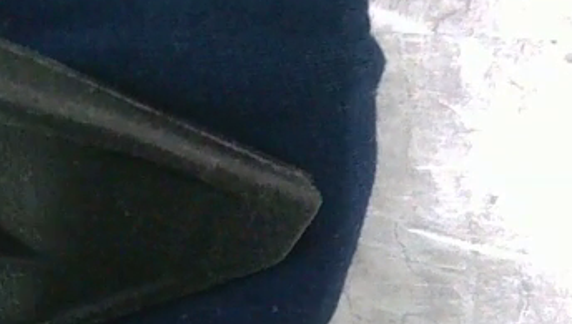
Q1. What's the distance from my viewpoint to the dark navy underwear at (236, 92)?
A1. 9.7 cm

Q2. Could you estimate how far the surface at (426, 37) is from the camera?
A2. 12.7 cm

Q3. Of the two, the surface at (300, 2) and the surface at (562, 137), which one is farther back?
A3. the surface at (562, 137)

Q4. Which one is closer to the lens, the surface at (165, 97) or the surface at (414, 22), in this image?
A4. the surface at (165, 97)

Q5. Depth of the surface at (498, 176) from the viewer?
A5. 13.6 cm

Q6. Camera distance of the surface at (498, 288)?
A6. 14.3 cm

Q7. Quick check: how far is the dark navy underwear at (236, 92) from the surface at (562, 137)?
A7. 6.6 cm

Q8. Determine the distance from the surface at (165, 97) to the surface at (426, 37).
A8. 5.3 cm

